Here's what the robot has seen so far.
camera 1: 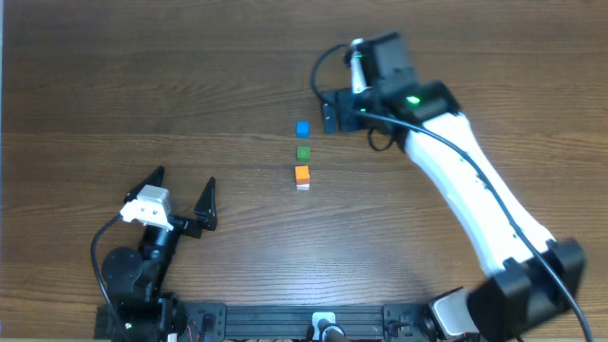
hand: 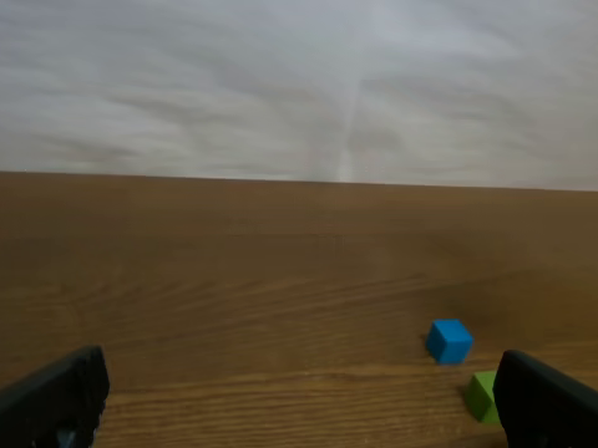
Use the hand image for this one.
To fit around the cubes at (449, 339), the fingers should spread 3.9 cm.
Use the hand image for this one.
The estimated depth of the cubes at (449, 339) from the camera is 35.1 cm.
